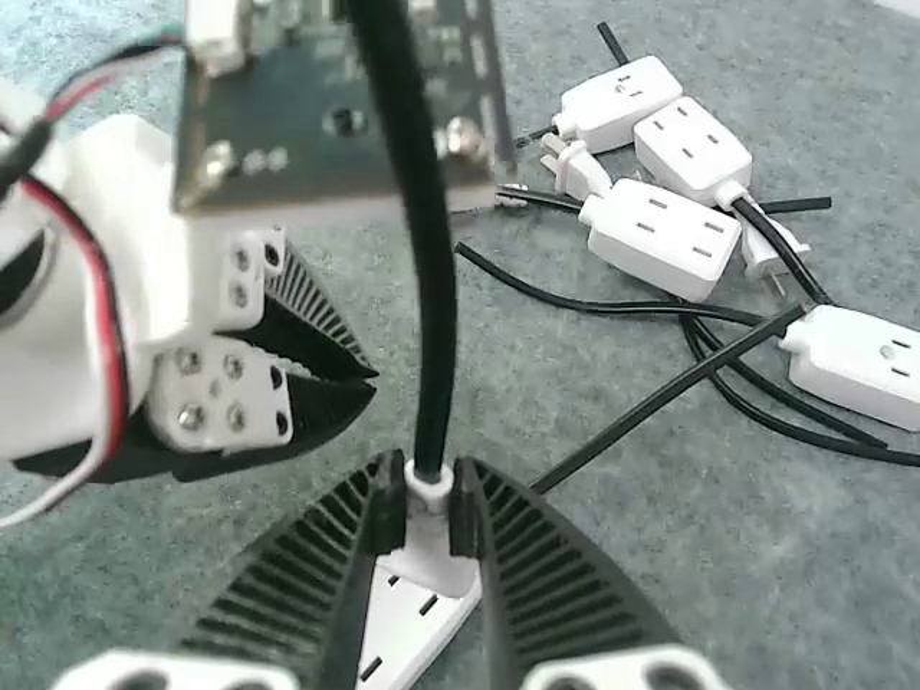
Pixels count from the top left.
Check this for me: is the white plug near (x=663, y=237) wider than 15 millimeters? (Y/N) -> Y.
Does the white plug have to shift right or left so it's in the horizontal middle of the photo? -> left
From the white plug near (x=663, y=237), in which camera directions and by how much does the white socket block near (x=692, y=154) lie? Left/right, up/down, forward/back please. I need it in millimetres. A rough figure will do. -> 22 right, then 40 up, then 35 forward
